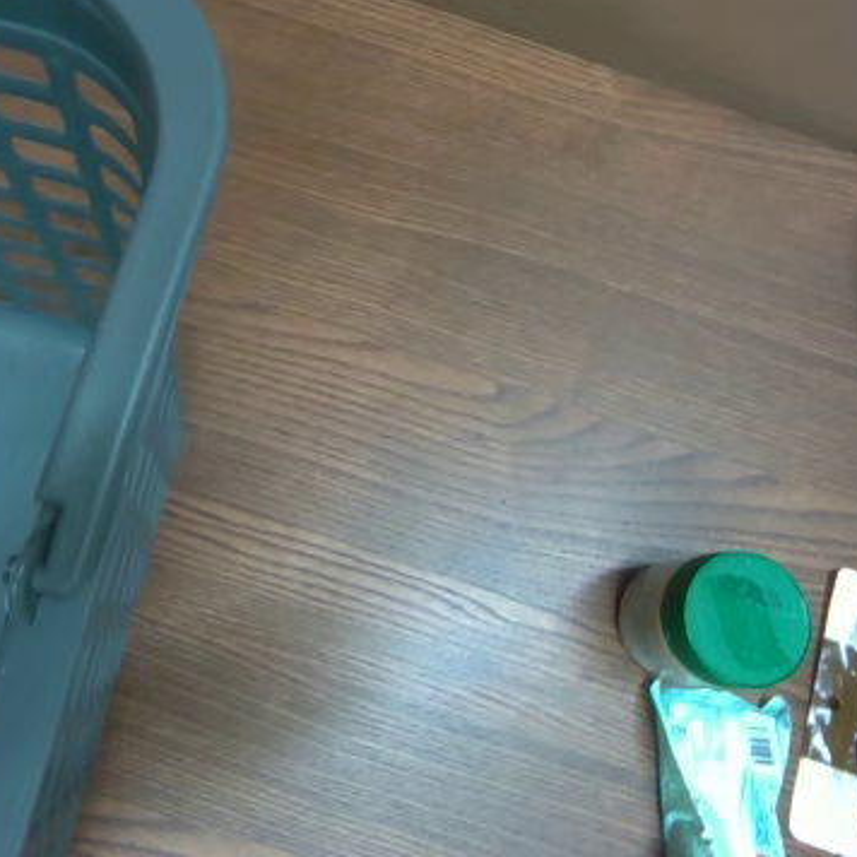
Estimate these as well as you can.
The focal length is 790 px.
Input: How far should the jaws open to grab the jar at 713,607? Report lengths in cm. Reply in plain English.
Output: The breadth of the jar at 713,607 is about 6.1 cm.
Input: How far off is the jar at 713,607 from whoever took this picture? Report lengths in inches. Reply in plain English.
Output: Along the camera's viewing axis, the jar at 713,607 is 14.8 in out.
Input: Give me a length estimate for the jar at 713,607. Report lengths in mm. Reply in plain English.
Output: Along its longest axis, the jar at 713,607 measures 97 mm.
